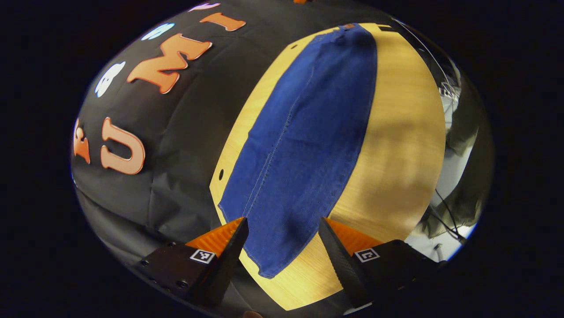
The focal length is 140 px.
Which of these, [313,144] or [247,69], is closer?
[313,144]

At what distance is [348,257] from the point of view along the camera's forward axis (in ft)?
0.220

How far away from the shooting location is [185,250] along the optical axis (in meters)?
0.063

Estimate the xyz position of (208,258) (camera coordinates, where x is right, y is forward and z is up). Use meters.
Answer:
(-0.048, 0.062, -0.072)

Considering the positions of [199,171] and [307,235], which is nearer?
[307,235]

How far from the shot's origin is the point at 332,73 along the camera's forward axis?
0.248 m

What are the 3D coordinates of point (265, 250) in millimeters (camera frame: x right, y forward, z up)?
(-35, 247, -215)

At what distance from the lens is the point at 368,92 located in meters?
0.174

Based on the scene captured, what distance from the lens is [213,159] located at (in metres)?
0.771

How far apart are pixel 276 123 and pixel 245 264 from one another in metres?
0.468

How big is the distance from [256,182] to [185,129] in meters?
0.565

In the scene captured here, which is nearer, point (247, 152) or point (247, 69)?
point (247, 152)

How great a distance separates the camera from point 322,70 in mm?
278

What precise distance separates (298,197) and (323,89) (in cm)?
25.4

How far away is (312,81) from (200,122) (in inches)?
24.57

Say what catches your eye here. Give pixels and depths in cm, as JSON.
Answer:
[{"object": "light wooden bench", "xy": [396, 146], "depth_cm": 13.2}, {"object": "jeans", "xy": [303, 141], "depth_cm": 26.6}]

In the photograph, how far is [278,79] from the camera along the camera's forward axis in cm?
53.3

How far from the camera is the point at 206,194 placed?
782 millimetres
